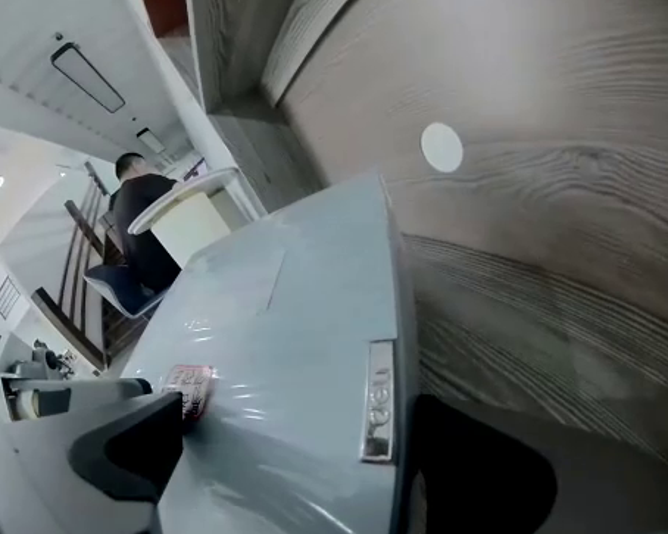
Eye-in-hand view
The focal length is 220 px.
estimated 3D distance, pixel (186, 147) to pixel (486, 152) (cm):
590
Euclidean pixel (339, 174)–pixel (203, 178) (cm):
72
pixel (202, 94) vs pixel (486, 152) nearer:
pixel (486, 152)
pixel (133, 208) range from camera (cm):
92
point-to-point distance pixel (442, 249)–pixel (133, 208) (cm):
141
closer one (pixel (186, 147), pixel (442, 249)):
pixel (442, 249)
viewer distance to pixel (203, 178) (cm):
81
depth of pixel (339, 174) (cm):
39
